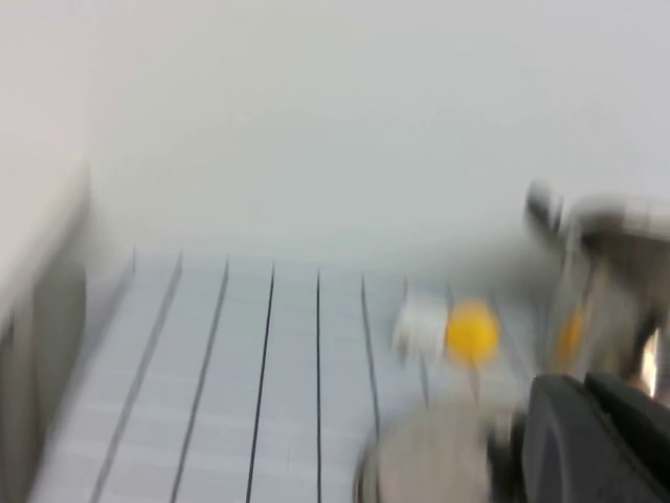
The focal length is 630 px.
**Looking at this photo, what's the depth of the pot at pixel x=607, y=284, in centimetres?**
51 cm.

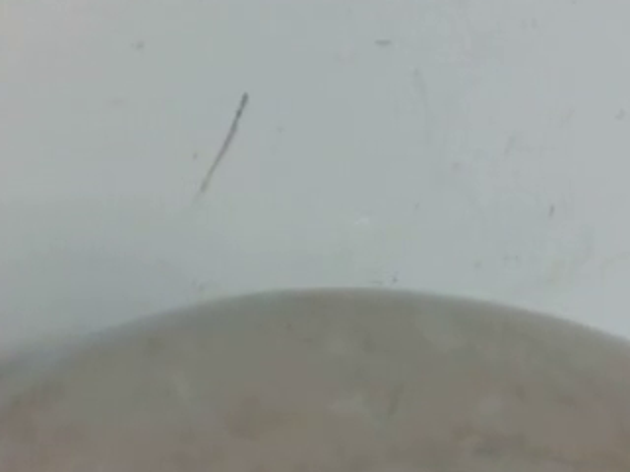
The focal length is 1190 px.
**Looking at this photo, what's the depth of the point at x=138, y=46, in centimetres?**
23 cm.

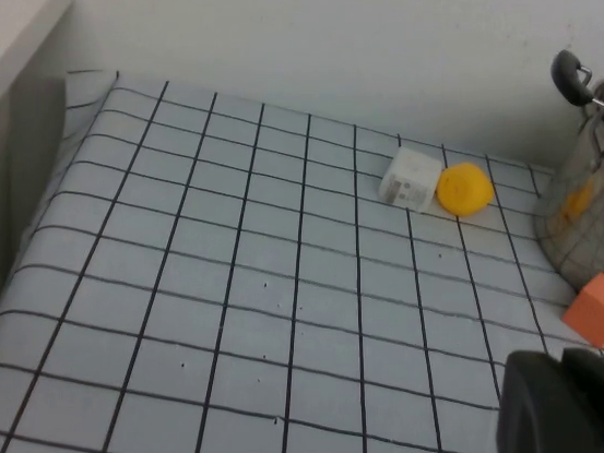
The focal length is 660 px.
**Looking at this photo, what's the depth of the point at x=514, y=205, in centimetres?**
63 cm.

